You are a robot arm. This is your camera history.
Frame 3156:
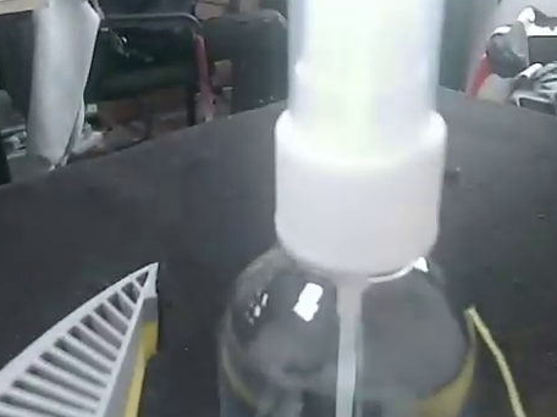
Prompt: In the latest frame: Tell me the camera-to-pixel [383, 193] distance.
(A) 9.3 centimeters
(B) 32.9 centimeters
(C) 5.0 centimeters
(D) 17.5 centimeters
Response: A

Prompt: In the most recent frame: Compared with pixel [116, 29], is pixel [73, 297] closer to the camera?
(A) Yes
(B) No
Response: A

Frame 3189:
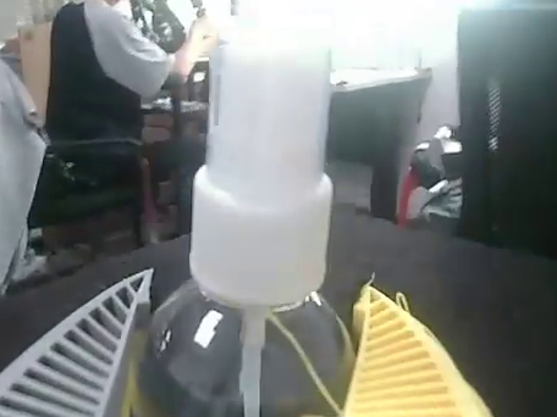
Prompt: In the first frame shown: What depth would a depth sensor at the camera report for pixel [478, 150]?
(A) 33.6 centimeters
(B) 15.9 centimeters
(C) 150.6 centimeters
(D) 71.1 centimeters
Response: A

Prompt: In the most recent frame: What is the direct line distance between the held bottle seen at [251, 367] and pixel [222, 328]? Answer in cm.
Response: 0.8 centimeters.

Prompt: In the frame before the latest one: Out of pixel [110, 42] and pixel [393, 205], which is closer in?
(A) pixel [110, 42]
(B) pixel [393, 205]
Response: B

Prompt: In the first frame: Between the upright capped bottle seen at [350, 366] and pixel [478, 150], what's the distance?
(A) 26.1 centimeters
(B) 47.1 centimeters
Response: A

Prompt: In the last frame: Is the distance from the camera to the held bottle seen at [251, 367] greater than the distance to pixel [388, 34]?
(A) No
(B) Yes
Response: A

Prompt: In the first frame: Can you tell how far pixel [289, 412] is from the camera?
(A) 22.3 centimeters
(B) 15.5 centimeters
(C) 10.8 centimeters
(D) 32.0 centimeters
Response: C

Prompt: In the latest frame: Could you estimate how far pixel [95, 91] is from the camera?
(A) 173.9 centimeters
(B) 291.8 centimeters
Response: A

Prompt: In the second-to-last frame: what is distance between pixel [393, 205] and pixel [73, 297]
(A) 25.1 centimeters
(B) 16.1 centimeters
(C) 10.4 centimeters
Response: B

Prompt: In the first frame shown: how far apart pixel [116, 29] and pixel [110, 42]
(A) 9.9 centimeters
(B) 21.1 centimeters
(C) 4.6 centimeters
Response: C

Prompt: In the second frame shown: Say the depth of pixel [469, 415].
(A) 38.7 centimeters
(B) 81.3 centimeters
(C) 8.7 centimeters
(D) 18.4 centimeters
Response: C

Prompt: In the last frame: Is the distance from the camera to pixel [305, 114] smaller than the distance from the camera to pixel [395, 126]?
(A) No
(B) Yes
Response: B

